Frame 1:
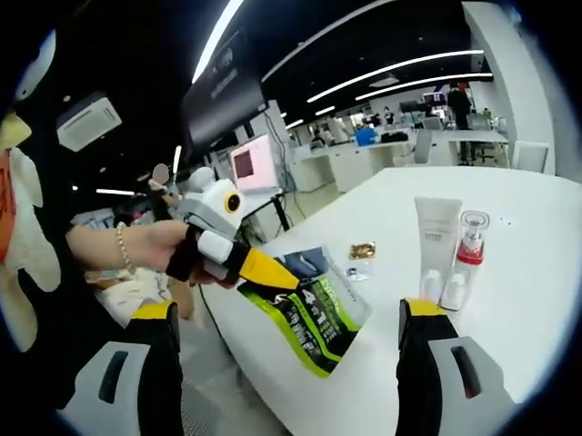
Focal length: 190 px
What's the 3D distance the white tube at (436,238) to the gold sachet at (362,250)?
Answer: 27.6 centimeters.
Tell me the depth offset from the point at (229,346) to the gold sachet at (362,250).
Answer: 14.7 centimeters.
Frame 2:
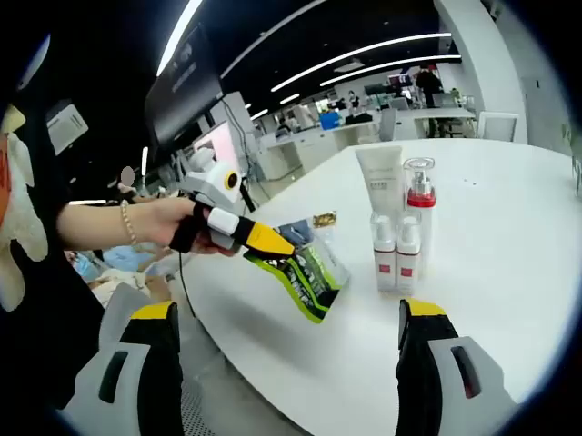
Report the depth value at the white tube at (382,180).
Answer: 21.0 centimeters.
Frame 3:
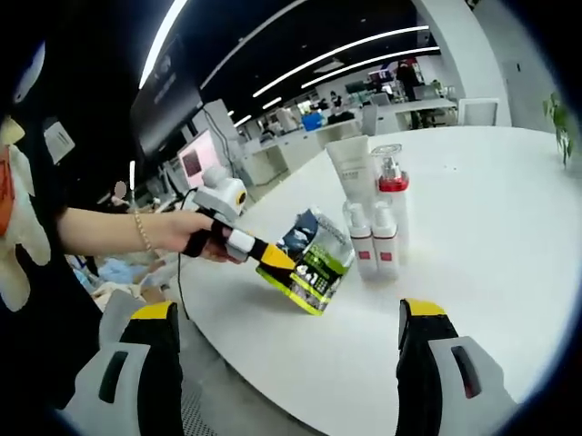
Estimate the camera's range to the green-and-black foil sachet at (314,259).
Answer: 27.8 centimeters.
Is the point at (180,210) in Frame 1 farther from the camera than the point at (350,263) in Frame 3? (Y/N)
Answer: N.
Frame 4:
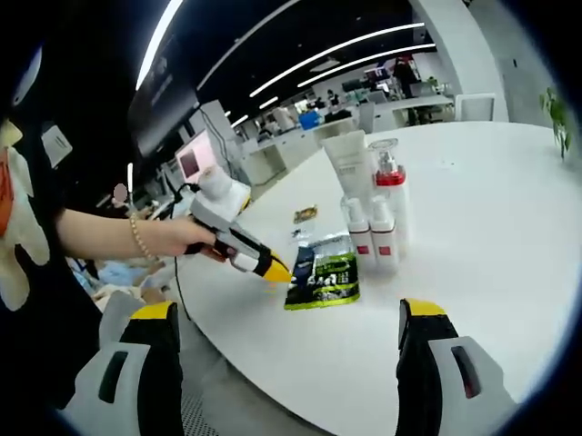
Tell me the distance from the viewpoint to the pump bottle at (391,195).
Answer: 20.7 centimeters.
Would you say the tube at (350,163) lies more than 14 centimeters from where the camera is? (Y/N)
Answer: Y.
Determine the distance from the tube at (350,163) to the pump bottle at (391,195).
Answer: 6.5 centimeters.
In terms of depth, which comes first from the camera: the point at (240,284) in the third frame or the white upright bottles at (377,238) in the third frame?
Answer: The white upright bottles at (377,238) in the third frame.
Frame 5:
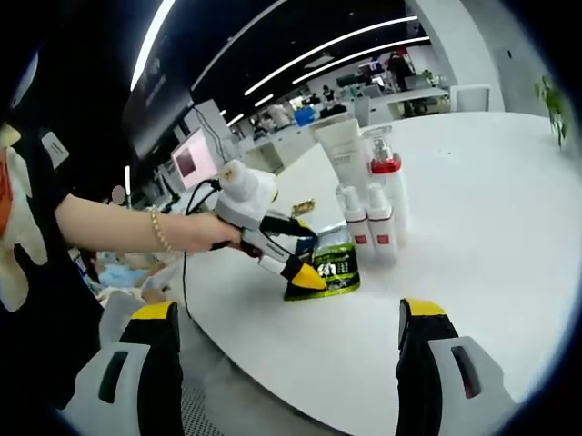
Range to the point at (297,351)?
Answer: 19.4 centimeters.
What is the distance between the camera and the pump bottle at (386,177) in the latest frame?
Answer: 20.2 centimeters.
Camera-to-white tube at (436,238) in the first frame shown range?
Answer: 17.7 centimeters.
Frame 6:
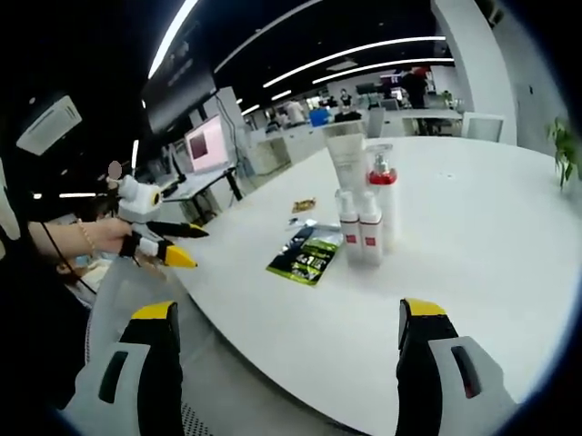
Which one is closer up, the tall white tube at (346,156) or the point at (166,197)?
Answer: The tall white tube at (346,156).
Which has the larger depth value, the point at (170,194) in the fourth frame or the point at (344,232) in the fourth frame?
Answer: The point at (170,194) in the fourth frame.
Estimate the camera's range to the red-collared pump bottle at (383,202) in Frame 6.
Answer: 24.4 centimeters.
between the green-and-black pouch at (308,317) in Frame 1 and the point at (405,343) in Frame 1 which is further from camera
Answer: The green-and-black pouch at (308,317) in Frame 1.
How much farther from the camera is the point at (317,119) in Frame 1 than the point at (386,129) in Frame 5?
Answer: 472.7 centimeters.
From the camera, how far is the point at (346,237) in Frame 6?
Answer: 27.2 centimeters.
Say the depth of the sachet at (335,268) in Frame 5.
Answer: 27.9 centimeters.
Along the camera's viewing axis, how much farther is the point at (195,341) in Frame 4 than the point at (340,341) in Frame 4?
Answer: 9.9 centimeters.
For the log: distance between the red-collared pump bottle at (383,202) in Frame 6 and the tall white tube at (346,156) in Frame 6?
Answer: 8.2 centimeters.
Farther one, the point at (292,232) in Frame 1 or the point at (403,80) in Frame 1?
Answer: The point at (403,80) in Frame 1.
